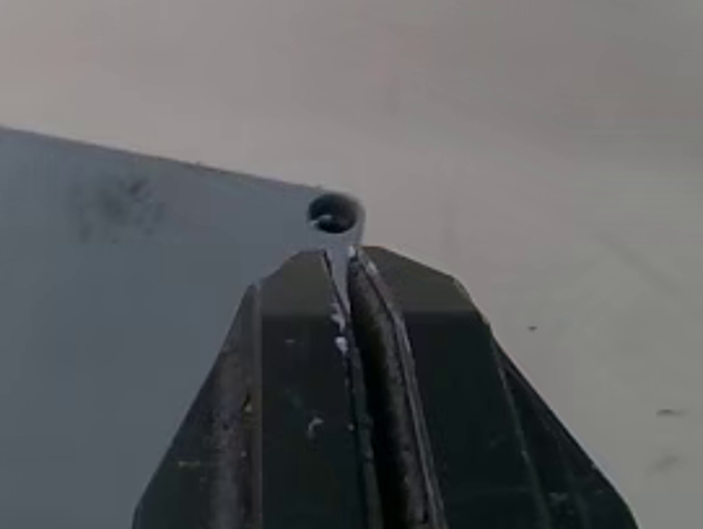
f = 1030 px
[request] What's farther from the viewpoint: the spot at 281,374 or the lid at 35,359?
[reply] The lid at 35,359
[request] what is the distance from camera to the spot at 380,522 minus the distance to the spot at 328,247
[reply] -0.085 meters
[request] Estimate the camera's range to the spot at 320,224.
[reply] 0.156 meters
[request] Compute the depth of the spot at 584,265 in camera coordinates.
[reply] 0.223 meters
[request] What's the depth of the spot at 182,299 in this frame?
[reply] 0.142 meters
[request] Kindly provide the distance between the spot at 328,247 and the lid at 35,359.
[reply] 0.045 meters
